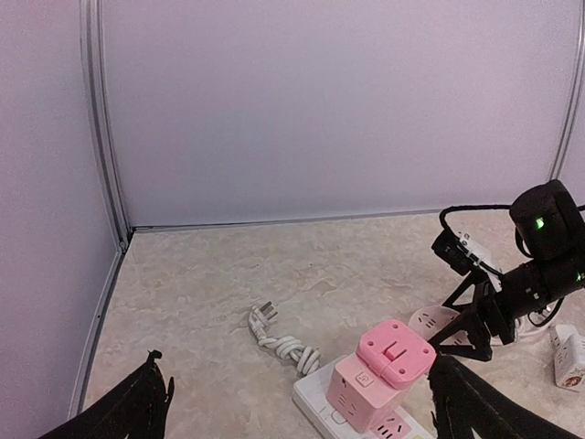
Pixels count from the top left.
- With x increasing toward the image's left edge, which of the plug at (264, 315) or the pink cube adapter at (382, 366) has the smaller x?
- The pink cube adapter.
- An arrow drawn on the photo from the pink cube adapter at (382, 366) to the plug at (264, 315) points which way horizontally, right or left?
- Left.
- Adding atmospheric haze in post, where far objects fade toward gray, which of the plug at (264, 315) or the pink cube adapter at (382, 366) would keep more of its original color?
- The pink cube adapter.
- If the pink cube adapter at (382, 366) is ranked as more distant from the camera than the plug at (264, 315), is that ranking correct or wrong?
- Wrong.
